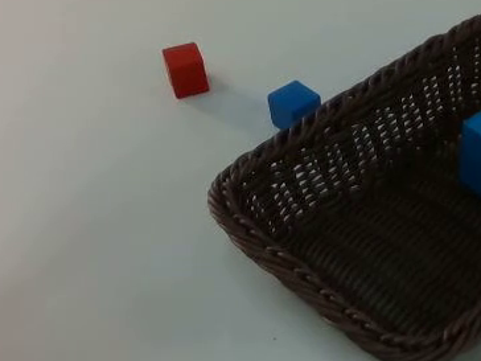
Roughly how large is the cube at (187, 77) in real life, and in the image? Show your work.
True size ~ 4.1 cm
Edges: (179, 45), (192, 96)
Size in pixels = sqrt((192 - 179)**2 + (96 - 45)**2) = 53 px
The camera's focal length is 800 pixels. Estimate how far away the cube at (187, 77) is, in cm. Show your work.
Distance from the camera = focal length * true size / size in pixels = 800 * 4.1 / 53 = 61.9 cm
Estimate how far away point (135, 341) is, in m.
0.50
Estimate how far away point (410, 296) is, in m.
0.50
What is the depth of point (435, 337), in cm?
41.7
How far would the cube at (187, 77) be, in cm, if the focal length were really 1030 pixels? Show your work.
Distance from the camera = focal length * true size / size in pixels = 1030 * 4.1 / 53 = 79.7 cm
